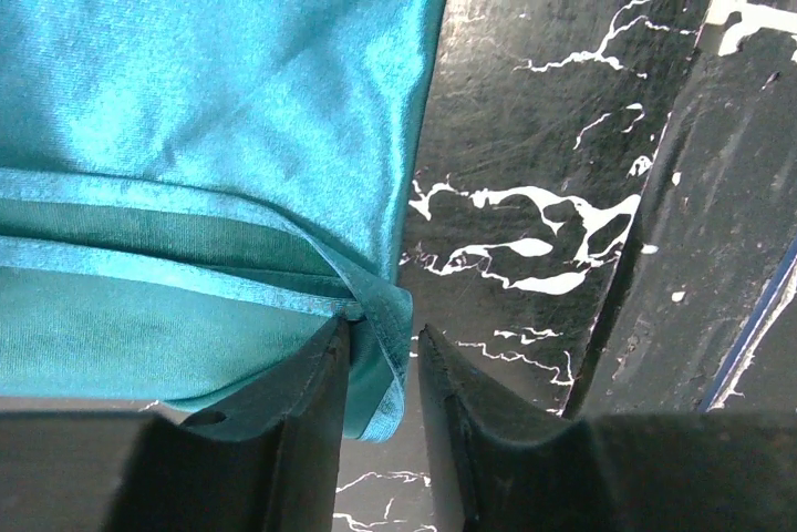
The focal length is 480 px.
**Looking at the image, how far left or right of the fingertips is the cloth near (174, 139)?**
Left by 5.3 cm

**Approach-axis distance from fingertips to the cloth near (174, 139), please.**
Around 2.3 cm

